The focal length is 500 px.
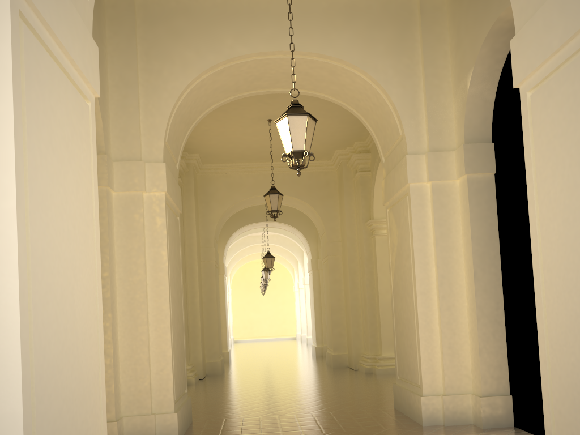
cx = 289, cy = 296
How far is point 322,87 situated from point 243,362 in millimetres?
12766

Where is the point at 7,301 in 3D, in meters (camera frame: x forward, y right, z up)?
(2.58, -1.47, -0.02)

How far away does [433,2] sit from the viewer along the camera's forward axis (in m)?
7.44

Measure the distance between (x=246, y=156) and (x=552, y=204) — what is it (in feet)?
39.7

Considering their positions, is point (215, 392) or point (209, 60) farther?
point (215, 392)

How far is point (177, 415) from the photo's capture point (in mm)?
6965

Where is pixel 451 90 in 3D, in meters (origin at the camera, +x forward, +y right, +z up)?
(7.40, 2.41, 3.08)

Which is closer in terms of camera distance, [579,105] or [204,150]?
[579,105]

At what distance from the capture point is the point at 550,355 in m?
4.05

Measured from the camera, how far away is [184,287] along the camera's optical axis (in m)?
14.0

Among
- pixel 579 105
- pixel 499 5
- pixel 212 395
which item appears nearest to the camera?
pixel 579 105

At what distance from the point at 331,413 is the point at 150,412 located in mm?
3130

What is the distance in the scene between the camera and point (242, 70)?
7755 mm

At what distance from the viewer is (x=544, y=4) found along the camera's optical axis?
12.6 feet

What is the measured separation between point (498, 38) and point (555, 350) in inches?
175

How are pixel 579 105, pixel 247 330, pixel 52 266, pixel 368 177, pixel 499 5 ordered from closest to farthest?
pixel 52 266 → pixel 579 105 → pixel 499 5 → pixel 368 177 → pixel 247 330

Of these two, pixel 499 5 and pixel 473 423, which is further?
pixel 473 423

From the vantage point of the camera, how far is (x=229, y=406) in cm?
965

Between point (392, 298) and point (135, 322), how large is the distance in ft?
14.1

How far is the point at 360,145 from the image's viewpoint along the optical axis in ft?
46.8

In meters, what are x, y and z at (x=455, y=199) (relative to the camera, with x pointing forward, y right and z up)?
(7.32, 2.44, 1.44)

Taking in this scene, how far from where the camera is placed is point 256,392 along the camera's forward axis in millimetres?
11312

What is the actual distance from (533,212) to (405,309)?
3824mm
